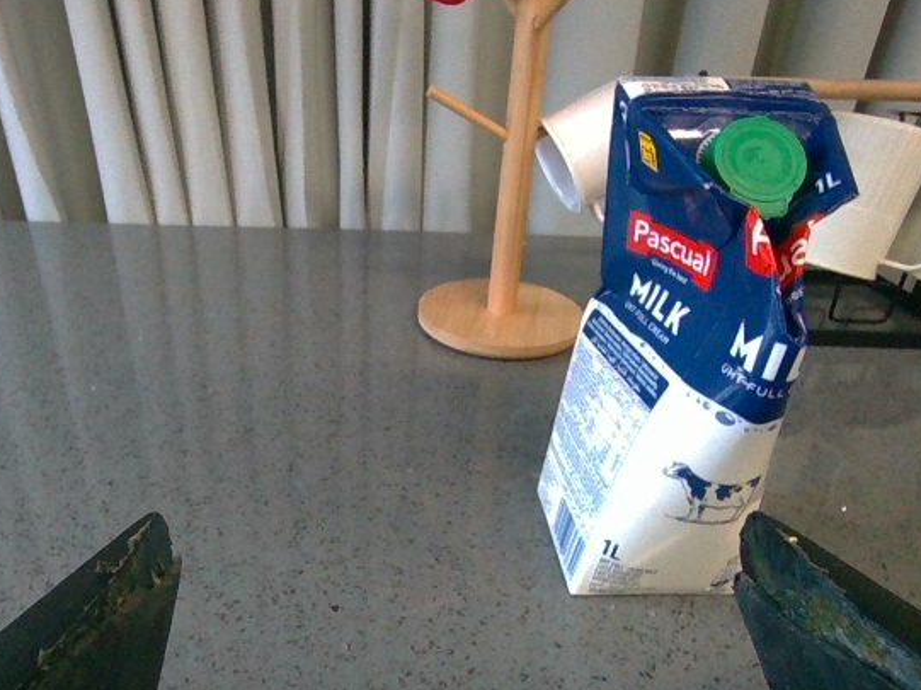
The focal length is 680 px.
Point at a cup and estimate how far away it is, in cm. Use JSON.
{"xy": [887, 149], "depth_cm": 42.5}
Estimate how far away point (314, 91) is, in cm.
64.9
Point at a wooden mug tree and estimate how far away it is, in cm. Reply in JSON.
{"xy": [497, 317], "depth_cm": 50.8}
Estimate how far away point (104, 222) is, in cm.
73.6
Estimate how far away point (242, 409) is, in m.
0.413
